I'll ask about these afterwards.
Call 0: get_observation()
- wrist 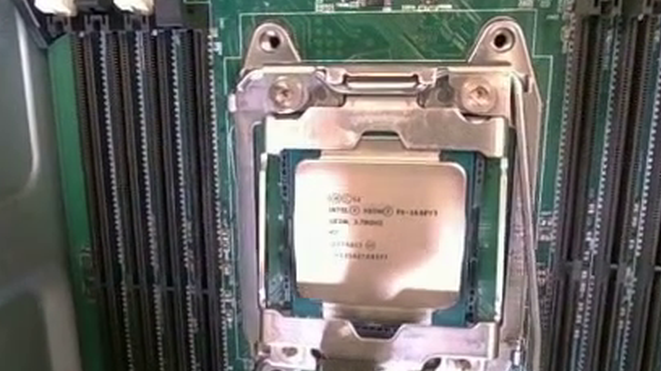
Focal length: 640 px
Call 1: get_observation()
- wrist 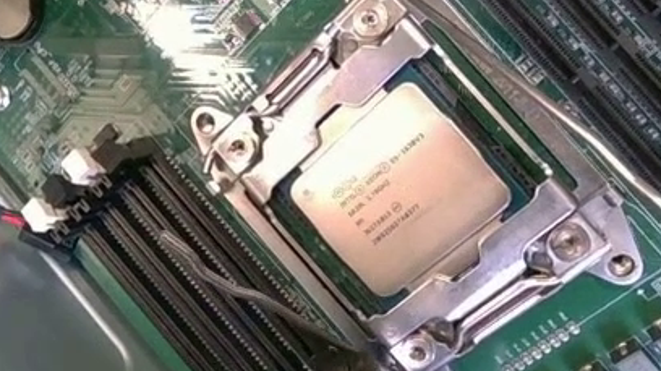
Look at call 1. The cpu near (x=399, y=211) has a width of 4.3 cm.
